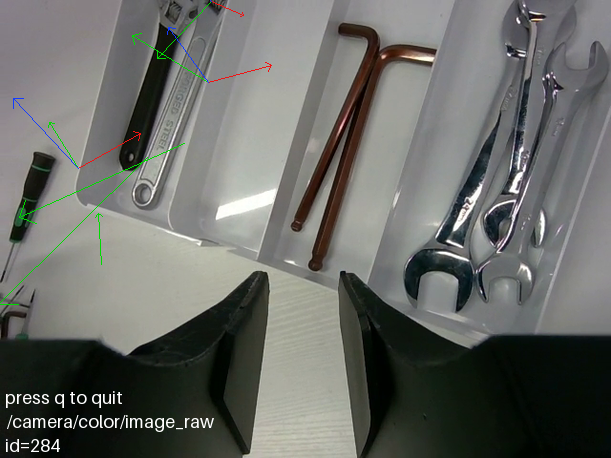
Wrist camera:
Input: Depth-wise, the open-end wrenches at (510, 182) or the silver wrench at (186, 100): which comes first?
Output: the open-end wrenches
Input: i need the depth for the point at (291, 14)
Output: 30.2cm
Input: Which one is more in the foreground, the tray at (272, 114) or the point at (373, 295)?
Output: the point at (373, 295)
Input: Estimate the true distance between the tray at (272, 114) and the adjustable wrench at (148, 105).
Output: 12.0cm
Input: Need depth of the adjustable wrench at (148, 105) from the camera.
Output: 33.6cm
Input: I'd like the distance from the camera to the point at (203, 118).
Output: 30.1cm
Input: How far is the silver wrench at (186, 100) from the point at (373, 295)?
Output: 27.7cm
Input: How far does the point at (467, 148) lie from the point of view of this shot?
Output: 26.0cm
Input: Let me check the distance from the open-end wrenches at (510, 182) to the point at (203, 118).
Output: 23.0cm
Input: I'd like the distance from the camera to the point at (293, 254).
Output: 29.5cm
